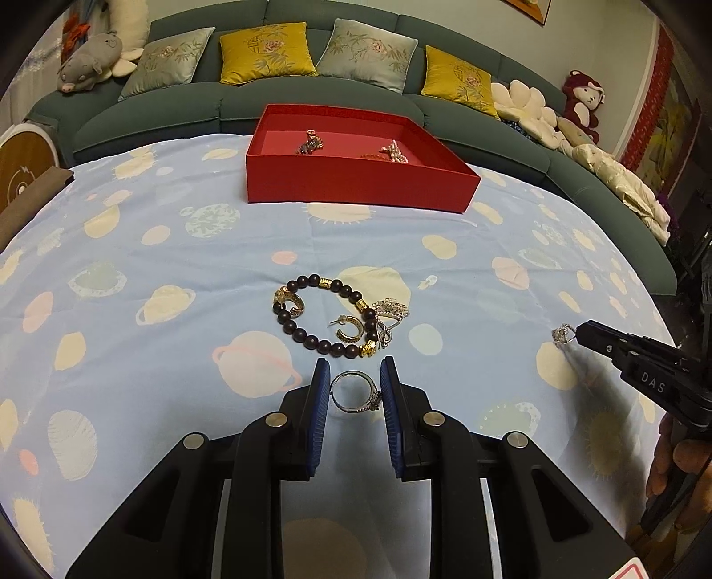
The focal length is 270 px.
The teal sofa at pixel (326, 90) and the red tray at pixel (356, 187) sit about 32 inches from each other.
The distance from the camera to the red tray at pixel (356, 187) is 10 inches.
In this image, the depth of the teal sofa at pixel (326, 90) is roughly 30 inches.
